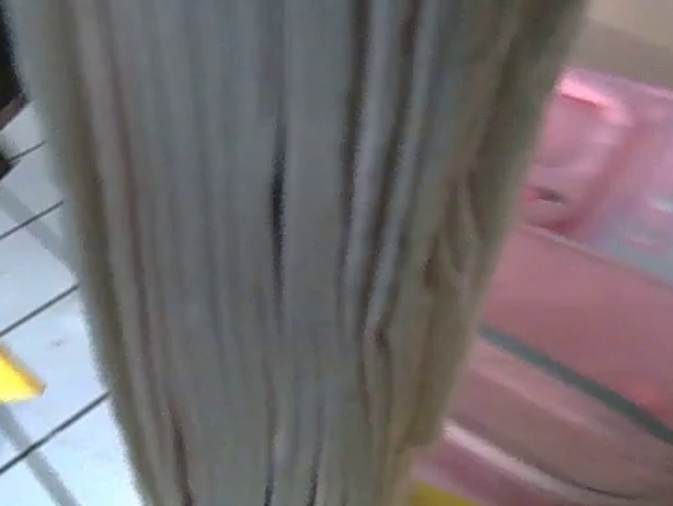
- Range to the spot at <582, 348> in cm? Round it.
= 34
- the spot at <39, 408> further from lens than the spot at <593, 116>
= no
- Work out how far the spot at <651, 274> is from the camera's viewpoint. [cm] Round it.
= 38
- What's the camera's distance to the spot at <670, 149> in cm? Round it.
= 46
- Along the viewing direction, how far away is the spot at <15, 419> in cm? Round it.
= 42
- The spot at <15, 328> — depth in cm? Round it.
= 47
